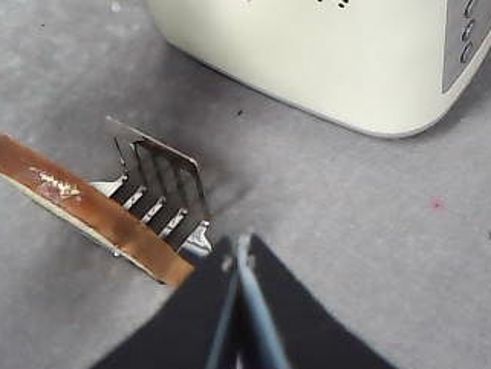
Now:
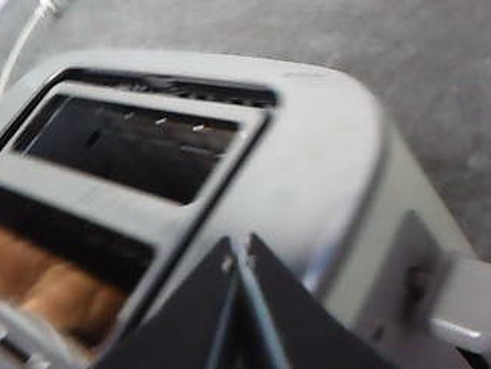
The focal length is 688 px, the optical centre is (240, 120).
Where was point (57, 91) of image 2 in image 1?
out of view
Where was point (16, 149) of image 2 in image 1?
out of view
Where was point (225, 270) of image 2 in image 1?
on the gripper
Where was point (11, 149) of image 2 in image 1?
out of view
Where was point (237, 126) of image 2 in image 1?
out of view
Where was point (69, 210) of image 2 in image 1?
out of view
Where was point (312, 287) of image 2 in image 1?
out of view
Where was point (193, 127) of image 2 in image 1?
out of view
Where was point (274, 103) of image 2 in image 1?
out of view
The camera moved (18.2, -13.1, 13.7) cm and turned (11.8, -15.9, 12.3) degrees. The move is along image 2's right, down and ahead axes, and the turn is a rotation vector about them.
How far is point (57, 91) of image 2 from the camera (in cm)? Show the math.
Match in image 1: out of view, so can't triangulate
Depth ≈ 34.4 cm
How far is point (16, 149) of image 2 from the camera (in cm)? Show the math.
Match in image 1: out of view, so can't triangulate
Depth ≈ 33.1 cm
